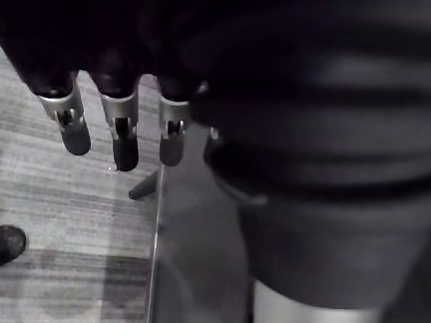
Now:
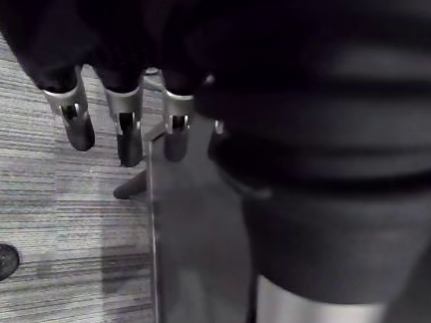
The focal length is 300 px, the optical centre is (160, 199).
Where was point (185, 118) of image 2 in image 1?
on the gripper
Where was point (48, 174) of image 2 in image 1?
[67, 166]
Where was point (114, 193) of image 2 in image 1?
[129, 193]
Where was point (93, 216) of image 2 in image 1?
[104, 214]
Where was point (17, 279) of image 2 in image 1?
[20, 265]
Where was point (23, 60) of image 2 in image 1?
on the gripper
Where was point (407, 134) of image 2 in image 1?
on the gripper
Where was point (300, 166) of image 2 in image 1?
on the gripper
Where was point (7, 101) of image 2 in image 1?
hidden
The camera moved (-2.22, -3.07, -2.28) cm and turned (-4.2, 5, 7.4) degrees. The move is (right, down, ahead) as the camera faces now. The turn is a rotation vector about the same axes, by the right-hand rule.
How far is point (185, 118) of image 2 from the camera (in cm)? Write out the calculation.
Same point in image 1: it moves with the camera, so can't triangulate
Depth by eye ≈ 13.3 cm
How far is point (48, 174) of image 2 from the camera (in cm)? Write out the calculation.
Same point in image 1: (67, 166)
Lens distortion: small
With the camera's turn undone = (67, 166) rotated by (4.2, -5, -7.4) degrees = (31, 157)
Parallax in x = 31 − 48 = -17 px
Pixels from centre = 31 − 160 = -129 px
Depth = (focal length × move right − pixels from centre × move ahead) ÷ parallax = (300 × (-2.22) − (-129) × (-2.28)) ÷ (-17) = (-666 − 294.12) ÷ (-17) = -960.12 ÷ (-17) = 56.5 cm
